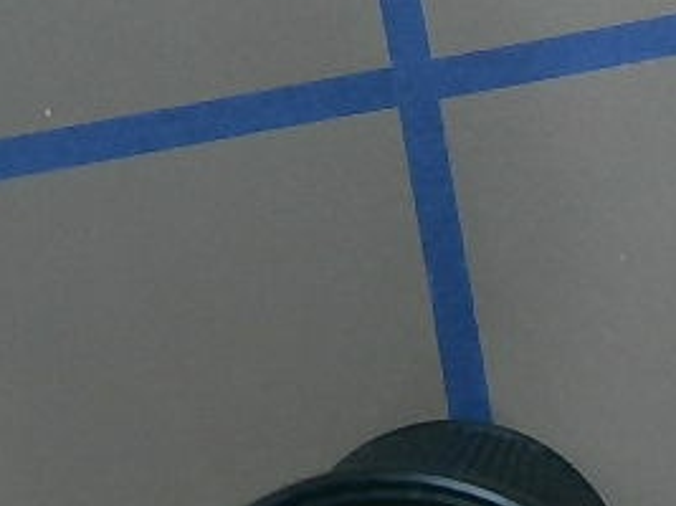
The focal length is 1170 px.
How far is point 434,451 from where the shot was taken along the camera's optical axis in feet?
0.788

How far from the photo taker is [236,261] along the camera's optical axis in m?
0.290

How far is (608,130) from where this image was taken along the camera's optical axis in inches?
10.76

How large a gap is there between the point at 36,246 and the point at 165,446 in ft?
0.190

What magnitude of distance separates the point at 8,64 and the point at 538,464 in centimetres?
16.2

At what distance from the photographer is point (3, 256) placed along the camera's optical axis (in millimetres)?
301

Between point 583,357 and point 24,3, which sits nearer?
point 583,357

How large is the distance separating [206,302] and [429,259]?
55 millimetres

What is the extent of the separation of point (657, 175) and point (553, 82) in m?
0.034

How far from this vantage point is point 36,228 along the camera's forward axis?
30.0cm

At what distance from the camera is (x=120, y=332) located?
295mm

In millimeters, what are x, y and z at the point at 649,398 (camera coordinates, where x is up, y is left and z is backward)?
(-34, -73, -271)

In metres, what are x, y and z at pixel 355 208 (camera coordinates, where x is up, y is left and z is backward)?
(0.011, -0.004, -0.285)

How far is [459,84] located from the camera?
11.04 inches

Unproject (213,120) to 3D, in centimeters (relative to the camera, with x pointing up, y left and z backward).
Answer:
(3.3, 3.0, -29.2)

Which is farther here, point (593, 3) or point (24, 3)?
point (24, 3)

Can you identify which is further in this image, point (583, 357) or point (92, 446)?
point (92, 446)

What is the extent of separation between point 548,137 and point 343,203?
0.171 ft

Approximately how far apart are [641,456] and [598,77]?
90 millimetres

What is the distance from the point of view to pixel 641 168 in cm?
27.2

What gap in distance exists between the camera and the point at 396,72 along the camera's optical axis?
28.3cm
